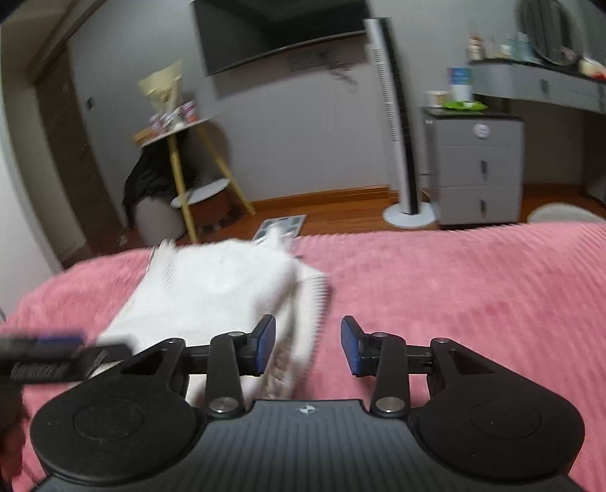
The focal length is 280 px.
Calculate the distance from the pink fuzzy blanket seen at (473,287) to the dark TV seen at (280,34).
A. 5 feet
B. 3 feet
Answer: A
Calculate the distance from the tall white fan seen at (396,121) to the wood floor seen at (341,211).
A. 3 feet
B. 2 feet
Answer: B
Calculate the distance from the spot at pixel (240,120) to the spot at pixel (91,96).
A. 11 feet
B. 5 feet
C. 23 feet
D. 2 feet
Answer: B
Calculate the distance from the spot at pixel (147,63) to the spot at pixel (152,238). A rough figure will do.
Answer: 4 feet.
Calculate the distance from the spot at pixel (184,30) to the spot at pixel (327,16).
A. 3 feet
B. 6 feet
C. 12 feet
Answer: A
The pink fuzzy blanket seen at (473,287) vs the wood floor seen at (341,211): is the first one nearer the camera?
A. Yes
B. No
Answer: A
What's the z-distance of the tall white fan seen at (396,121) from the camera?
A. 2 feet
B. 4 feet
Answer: B
